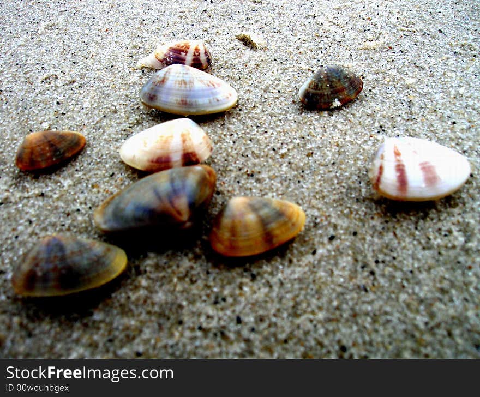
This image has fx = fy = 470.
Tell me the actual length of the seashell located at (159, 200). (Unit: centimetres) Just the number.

2.7

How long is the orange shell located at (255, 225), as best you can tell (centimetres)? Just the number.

2.0

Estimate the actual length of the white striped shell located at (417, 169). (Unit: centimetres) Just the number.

2.2

